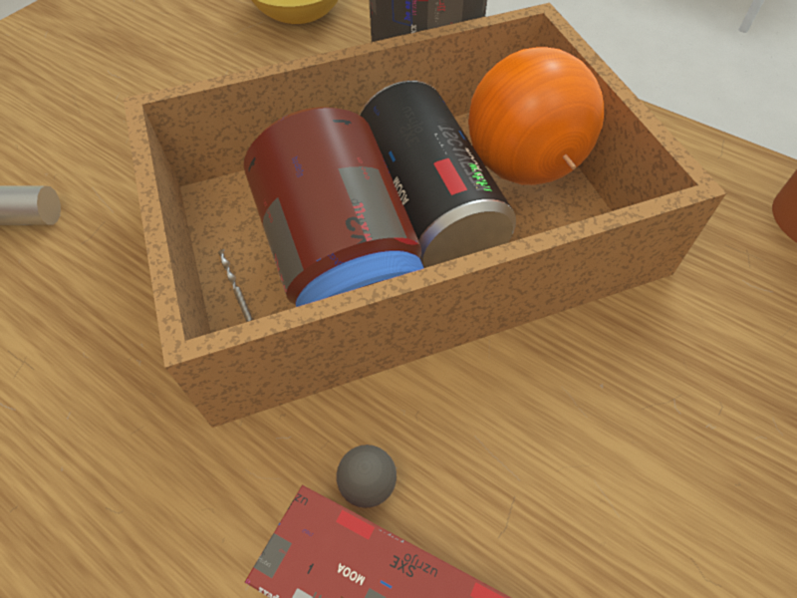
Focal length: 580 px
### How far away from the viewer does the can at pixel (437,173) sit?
332 mm

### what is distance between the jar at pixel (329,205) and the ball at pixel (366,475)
133 mm

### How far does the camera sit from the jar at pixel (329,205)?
289 mm

